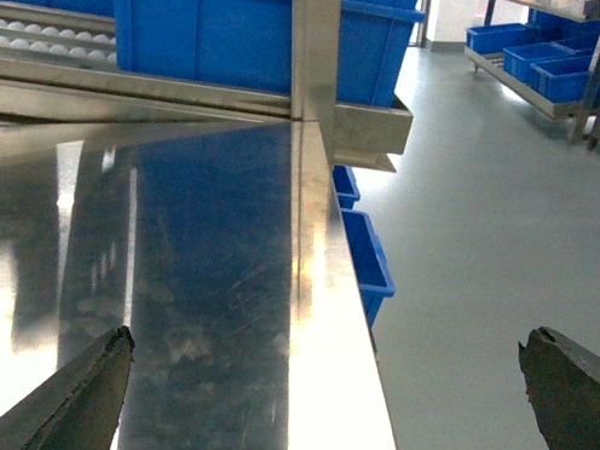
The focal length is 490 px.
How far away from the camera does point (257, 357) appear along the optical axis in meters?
0.308

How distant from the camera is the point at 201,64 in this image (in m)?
0.772

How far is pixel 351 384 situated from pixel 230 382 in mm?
73

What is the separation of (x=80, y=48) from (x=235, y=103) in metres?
0.397

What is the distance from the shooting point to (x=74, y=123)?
0.705 metres

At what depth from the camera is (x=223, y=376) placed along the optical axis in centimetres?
29.3

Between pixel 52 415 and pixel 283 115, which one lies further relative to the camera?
pixel 283 115

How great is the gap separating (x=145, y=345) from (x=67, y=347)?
0.051 m

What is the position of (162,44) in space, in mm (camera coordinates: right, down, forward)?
(-217, -286, 756)

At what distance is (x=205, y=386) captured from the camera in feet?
0.938

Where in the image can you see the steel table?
(197, 244)

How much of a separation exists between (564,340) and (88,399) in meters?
0.087

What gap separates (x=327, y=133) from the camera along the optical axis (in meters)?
0.733

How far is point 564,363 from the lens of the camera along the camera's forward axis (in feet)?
0.282

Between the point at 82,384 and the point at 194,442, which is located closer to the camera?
the point at 82,384

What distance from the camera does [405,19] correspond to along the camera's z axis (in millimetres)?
728

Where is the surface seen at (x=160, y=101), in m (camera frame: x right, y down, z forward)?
(-0.218, -0.193, 0.745)
